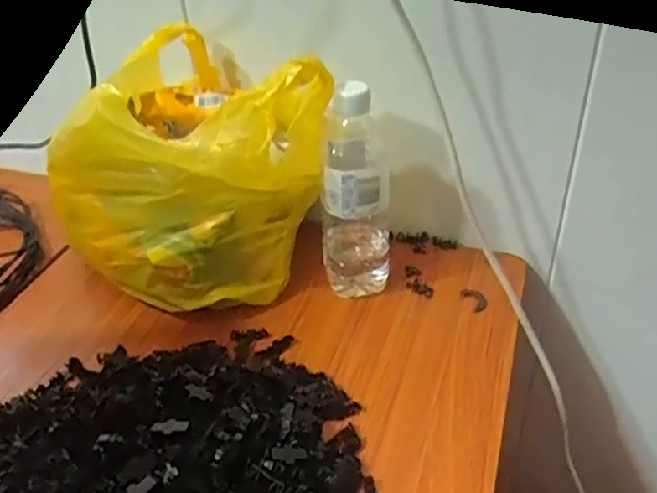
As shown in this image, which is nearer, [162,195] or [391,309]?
[162,195]

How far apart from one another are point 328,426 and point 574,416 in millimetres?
440

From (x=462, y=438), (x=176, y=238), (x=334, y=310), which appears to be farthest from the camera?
(x=334, y=310)

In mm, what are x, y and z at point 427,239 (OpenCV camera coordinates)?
(115, -8, 732)

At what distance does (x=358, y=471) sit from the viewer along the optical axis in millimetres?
481

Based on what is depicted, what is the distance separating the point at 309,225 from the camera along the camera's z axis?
0.78 meters

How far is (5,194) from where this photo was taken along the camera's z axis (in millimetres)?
839

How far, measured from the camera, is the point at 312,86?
55.8 cm

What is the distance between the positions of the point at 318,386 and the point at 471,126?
33.1cm

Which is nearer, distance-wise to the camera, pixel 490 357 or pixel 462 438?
pixel 462 438

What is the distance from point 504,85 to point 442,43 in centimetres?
9.0

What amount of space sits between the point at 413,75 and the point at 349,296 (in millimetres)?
228

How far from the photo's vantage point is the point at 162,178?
0.55 m

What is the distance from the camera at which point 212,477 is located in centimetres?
42.5

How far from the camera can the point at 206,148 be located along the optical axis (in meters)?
0.51

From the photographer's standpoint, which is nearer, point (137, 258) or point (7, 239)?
point (137, 258)

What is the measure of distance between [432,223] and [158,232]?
0.33 meters

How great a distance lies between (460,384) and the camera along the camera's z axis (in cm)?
55.8

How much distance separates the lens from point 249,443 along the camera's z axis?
1.465 ft

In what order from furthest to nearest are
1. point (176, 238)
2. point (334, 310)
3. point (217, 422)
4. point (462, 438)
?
1. point (334, 310)
2. point (176, 238)
3. point (462, 438)
4. point (217, 422)

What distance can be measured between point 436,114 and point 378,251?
161mm

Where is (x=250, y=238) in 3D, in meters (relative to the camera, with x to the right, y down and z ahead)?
(-0.074, -0.008, 0.604)

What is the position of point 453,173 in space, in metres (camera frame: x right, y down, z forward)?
(0.124, -0.072, 0.627)
